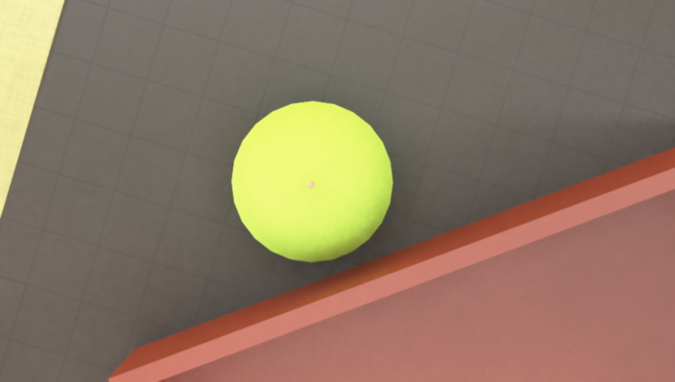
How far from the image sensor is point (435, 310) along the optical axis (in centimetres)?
63.5

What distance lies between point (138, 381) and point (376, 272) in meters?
0.095

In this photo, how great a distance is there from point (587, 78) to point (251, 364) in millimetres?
176

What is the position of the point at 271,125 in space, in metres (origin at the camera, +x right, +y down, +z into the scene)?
(-0.024, -0.024, 0.591)

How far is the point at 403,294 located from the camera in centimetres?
63.5

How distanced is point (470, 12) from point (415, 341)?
0.133m

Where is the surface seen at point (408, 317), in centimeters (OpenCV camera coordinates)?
(2.9, 5.1, 63.5)

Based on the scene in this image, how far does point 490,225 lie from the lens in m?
0.599

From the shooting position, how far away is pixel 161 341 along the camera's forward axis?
0.629 metres

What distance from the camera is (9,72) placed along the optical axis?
1.487m

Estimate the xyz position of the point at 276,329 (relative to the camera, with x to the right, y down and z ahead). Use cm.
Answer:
(-2.2, 4.9, 56.3)

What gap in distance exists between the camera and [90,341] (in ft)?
2.096

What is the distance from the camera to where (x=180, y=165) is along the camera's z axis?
63.6 cm

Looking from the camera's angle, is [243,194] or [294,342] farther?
[294,342]

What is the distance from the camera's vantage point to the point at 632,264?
0.634 metres

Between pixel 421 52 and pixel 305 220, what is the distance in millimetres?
95

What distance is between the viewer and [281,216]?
58.3cm

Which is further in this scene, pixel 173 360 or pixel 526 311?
pixel 526 311

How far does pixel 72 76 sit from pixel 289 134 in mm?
105

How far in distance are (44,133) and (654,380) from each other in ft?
0.865
